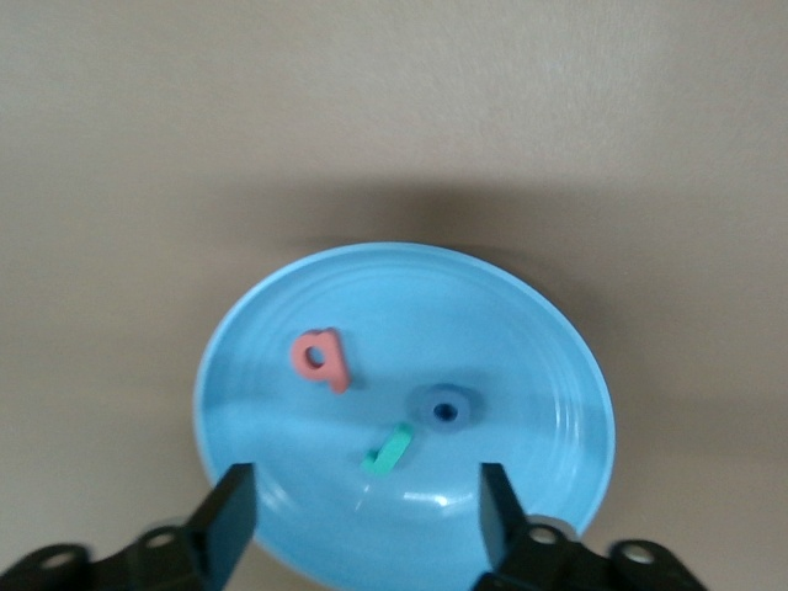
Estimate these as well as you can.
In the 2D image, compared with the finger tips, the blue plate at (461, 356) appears higher.
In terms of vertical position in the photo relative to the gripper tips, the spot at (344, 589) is further down.
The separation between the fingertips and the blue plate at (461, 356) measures 85 mm.
